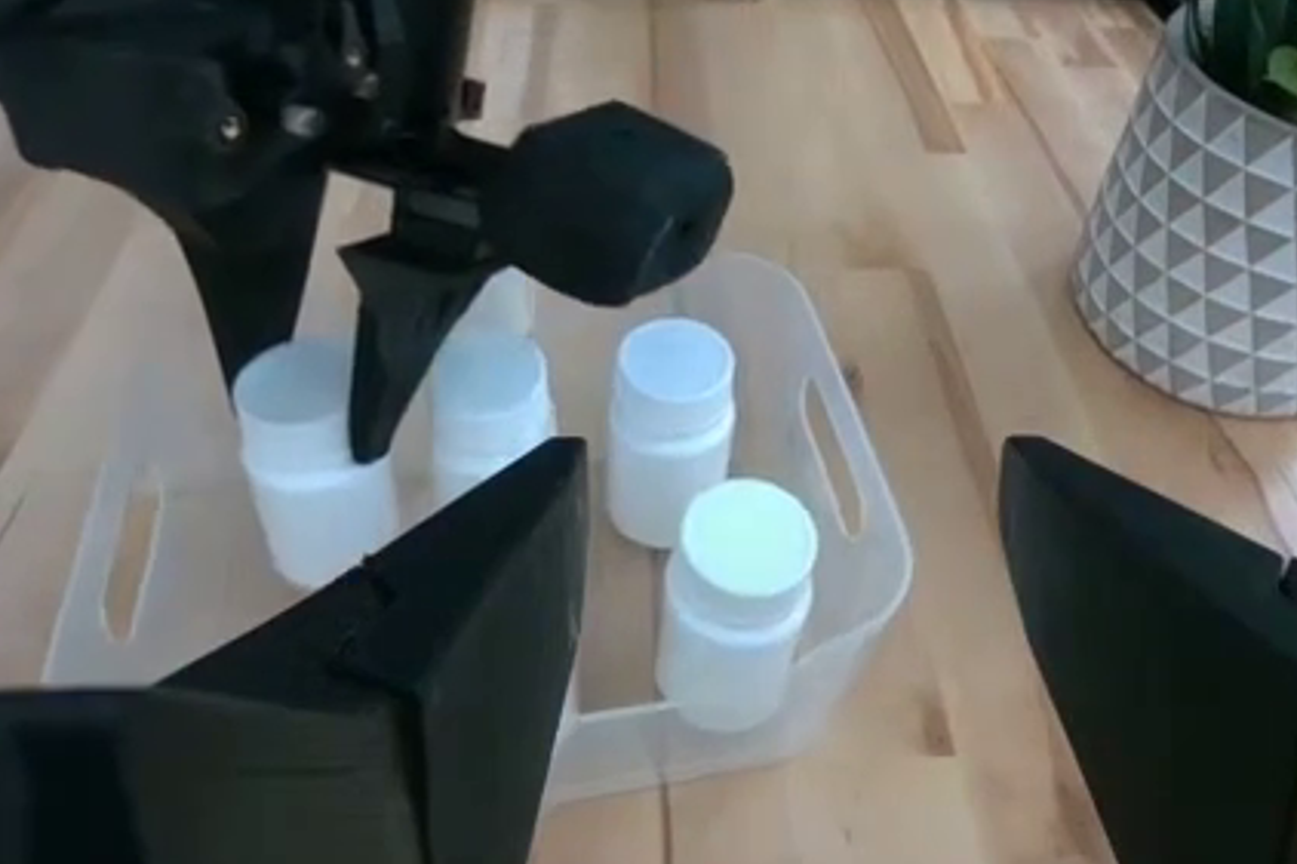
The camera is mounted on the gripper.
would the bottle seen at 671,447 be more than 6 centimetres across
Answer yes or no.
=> No
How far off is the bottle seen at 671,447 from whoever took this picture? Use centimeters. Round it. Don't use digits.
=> Thirty centimetres
